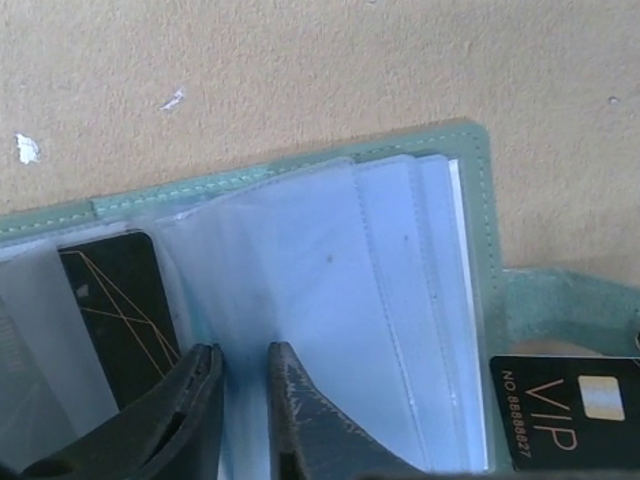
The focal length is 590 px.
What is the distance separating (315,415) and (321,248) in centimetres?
6.1

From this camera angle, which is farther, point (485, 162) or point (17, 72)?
point (485, 162)

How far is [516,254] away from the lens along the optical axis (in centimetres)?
16.8

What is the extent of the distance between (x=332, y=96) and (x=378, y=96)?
1.2cm

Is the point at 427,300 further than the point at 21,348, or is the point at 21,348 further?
the point at 427,300

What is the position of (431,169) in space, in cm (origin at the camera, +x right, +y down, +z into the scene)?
(2.9, -1.8, 15.6)

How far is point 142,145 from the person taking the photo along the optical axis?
0.141m

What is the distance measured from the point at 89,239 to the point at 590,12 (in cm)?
14.0

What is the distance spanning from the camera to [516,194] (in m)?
0.164

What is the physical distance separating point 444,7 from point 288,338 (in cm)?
9.2

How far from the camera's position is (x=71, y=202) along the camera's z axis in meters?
0.139

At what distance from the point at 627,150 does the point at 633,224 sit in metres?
0.021

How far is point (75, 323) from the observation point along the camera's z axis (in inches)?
5.37

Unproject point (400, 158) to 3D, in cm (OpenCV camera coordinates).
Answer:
(2.0, -2.1, 15.3)

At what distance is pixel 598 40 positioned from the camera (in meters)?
0.161

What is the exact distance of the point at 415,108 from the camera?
0.154 m

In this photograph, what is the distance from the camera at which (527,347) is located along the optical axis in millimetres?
171

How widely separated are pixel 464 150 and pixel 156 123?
0.080m

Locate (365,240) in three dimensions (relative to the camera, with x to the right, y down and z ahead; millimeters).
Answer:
(11, 0, 151)

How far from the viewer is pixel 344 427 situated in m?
0.089
